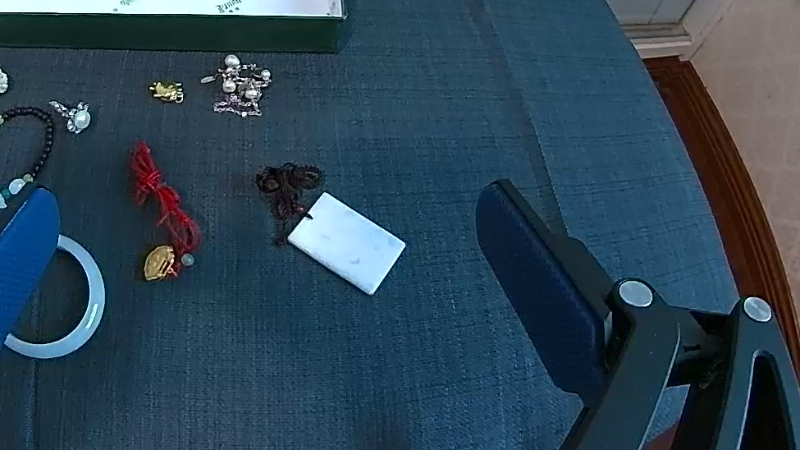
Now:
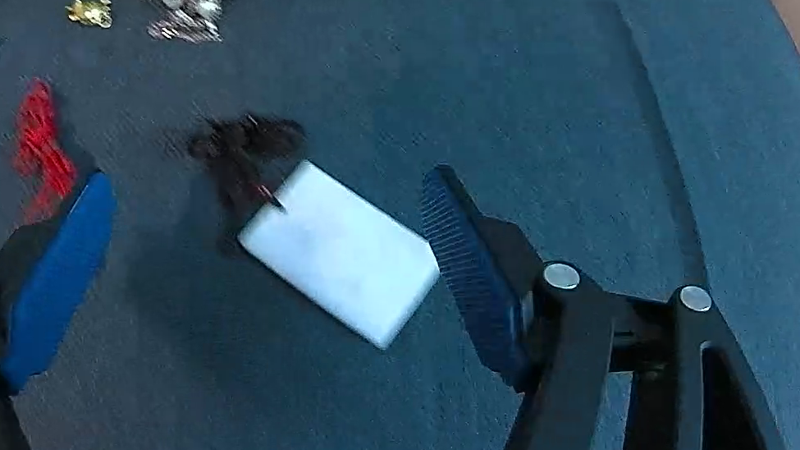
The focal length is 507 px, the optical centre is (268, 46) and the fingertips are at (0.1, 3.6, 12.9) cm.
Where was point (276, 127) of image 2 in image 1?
[305, 171]
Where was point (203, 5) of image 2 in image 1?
[249, 92]
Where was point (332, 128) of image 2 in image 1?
[338, 173]
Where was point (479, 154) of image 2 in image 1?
[428, 195]
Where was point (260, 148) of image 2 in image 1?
[296, 183]
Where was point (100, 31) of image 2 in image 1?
[175, 105]
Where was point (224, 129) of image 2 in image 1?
[275, 172]
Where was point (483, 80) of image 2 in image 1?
[432, 147]
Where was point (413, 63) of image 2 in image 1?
[386, 135]
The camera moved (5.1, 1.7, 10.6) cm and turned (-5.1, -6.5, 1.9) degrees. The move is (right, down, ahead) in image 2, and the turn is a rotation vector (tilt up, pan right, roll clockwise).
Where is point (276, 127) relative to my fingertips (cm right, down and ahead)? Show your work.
In image 1: (305, 171)
Lens distortion: small
With the camera's turn undone = (305, 171) rotated by (5.1, 6.5, -1.9) degrees = (366, 123)
Parallax in x = 366 - 276 = 90 px
Pixels from centre = 366 - 268 = 98 px
Depth = (focal length * move right - pixels from centre * move ahead) / parallax = (507 * 5.1 - 98 * 10.6) / 90 = (2585.7 - 1038.8) / 90 = 1546.9 / 90 = 17.2 cm
Right of the camera = (x - centre x) * depth / focal length = (276 - 268) * 17.2 / 507 = 0.3 cm
Down from the camera = (y - centre y) * depth / focal length = (127 - 46) * 17.2 / 507 = 2.7 cm
From the fingertips = (right, down, depth) - fingertips = (0.3, 2.7, 17.2) - (0.1, 3.6, 12.9) = (0.2, -0.9, 4.3) cm
Between the fingers? no
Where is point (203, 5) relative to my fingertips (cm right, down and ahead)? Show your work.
In image 1: (249, 92)
Lens distortion: small
With the camera's turn undone = (249, 92) rotated by (5.1, 6.5, -1.9) degrees = (307, 46)
Parallax in x = 307 - 203 = 104 px
Pixels from centre = 307 - 268 = 39 px
Depth = (focal length * move right - pixels from centre * move ahead) / parallax = (507 * 5.1 - 39 * 10.6) / 104 = (2585.7 - 413.4) / 104 = 2172.3 / 104 = 20.9 cm
Right of the camera = (x - centre x) * depth / focal length = (203 - 268) * 20.9 / 507 = -2.7 cm
Down from the camera = (y - centre y) * depth / focal length = (5 - 46) * 20.9 / 507 = -1.7 cm
From the fingertips = (right, down, depth) - fingertips = (-2.7, -1.7, 20.9) - (0.1, 3.6, 12.9) = (-2.8, -5.3, 8.0) cm
Between the fingers? no
